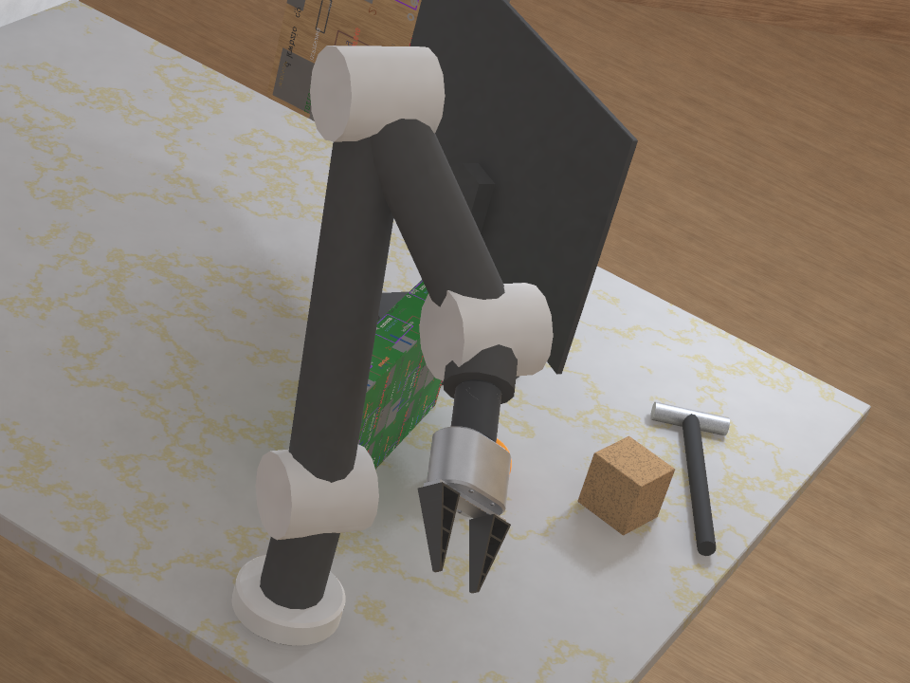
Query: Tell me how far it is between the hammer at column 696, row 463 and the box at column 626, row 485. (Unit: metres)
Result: Roughly 0.20 m in a straight line.
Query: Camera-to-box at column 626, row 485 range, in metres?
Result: 2.76 m, roughly.
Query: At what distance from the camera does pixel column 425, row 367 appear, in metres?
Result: Maybe 2.79 m.
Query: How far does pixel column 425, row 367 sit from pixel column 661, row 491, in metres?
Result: Best guess: 0.35 m.
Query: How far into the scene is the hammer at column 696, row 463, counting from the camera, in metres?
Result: Estimated at 2.93 m.
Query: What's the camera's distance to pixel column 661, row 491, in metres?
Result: About 2.80 m.
